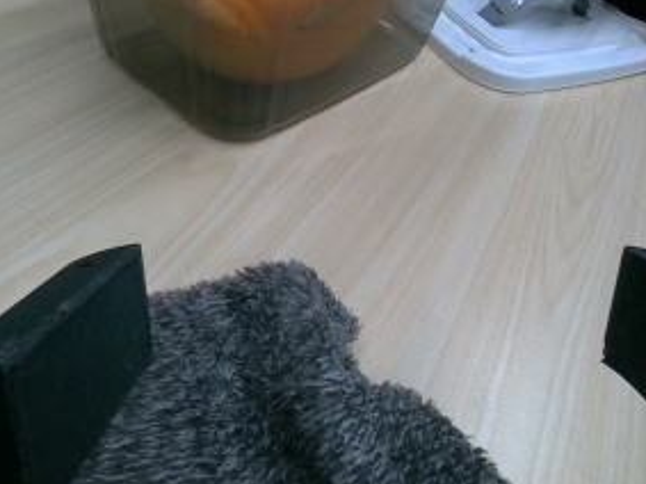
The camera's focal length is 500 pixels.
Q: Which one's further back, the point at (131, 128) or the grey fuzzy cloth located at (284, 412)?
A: The point at (131, 128)
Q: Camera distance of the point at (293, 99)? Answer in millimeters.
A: Approximately 262 mm
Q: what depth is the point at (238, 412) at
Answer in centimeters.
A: Approximately 15.6 cm
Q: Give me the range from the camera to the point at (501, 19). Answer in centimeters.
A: Approximately 39.0 cm
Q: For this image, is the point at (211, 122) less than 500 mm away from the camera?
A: Yes
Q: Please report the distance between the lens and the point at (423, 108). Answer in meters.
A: Approximately 0.315 m
